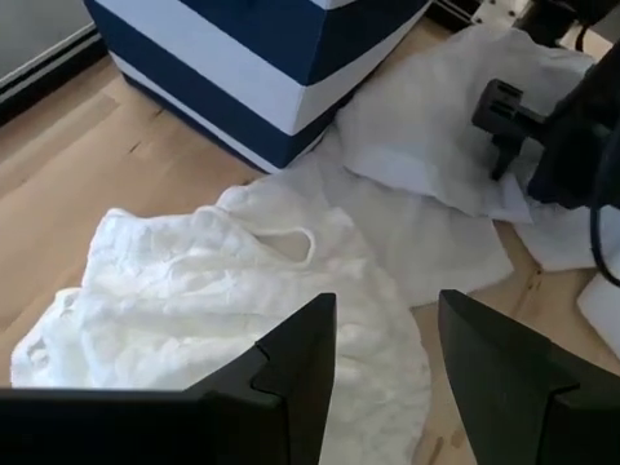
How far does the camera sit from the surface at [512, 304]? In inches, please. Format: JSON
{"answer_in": 15.6}
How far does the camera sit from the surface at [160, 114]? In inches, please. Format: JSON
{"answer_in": 17.0}
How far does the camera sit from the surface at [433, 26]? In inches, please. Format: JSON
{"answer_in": 21.8}
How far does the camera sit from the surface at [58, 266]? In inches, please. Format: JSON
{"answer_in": 14.0}
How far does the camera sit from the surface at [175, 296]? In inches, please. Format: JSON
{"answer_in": 10.5}
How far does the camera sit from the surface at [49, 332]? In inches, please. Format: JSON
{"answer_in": 10.9}
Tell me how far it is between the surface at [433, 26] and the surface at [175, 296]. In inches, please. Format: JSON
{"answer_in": 19.6}
